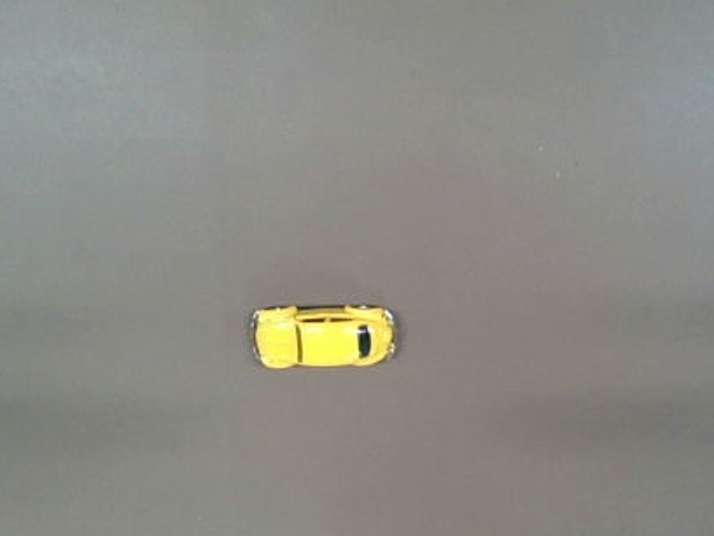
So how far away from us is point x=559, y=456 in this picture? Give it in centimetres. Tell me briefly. 54.0 cm, roughly.
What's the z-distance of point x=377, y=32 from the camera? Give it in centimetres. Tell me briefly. Looks like 50.3 cm.
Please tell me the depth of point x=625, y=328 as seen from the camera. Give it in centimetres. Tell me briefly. That's 52.0 cm.
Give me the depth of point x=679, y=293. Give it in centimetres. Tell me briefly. That's 51.2 cm.
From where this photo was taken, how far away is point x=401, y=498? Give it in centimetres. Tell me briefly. Looks like 55.7 cm.
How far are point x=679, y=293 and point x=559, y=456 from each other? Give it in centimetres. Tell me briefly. That's roughly 16.3 cm.
